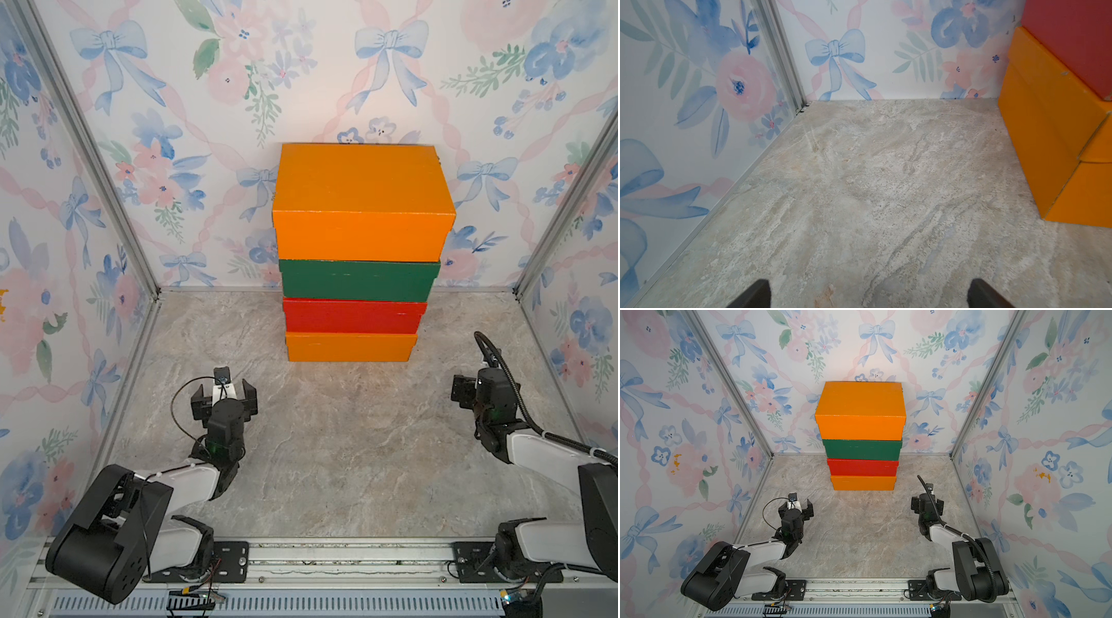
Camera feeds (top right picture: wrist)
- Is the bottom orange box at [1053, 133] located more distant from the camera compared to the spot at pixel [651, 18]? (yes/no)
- No.
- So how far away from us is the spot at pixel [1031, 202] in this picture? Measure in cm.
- Approx. 22.4 cm.
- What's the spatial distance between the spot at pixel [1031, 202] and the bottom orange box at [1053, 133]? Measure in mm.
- Approx. 73 mm.
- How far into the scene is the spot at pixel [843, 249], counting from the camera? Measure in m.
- Approx. 0.218 m.
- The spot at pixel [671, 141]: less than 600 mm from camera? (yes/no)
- Yes.
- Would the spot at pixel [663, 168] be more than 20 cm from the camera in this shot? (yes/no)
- Yes.
